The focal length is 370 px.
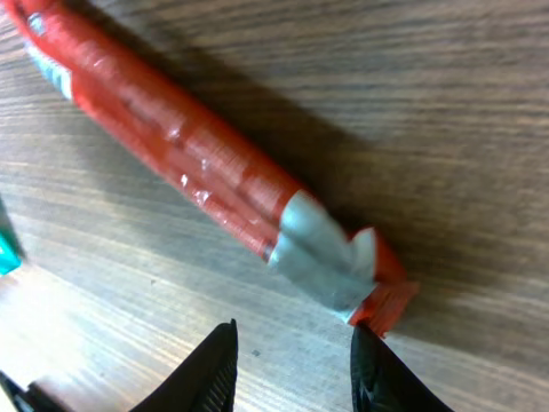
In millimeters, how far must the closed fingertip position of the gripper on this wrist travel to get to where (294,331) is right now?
26

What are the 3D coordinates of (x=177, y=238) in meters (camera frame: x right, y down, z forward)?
(-0.035, 0.012, 0.137)

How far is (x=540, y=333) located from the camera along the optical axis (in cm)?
7.3

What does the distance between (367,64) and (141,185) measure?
95 mm

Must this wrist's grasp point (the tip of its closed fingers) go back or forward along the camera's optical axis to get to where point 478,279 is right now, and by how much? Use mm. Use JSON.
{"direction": "back", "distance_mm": 19}

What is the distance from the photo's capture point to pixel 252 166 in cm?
8.7

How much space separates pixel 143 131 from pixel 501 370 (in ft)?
0.347

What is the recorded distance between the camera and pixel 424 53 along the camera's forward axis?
6.4 cm

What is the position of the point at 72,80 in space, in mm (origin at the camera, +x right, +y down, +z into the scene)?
(-58, -36, 109)

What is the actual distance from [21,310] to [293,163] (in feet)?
1.121

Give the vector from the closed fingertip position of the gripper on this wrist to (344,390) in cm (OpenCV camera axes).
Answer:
(1.8, 2.5, 2.3)

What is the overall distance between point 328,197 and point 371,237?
0.015m

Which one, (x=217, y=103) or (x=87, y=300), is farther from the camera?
(x=87, y=300)

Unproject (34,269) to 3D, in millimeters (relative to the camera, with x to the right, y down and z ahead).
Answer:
(-159, 42, 254)

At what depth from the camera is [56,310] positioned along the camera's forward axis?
10.53 inches

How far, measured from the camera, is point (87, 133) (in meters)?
0.142

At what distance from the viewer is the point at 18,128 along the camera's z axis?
17.6cm

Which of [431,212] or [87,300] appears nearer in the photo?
[431,212]

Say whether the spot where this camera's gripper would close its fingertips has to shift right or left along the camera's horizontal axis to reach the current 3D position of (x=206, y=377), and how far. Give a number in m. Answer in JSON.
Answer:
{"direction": "left", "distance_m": 0.017}

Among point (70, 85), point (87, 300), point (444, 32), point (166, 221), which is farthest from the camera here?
point (87, 300)

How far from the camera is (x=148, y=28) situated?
10.1cm

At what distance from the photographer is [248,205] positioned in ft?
0.291

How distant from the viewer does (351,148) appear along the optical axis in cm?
8.1

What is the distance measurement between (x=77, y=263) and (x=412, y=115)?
19.6 centimetres

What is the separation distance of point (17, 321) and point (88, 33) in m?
0.352

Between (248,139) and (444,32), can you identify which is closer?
(444,32)

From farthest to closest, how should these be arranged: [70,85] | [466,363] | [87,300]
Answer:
[87,300] > [70,85] > [466,363]
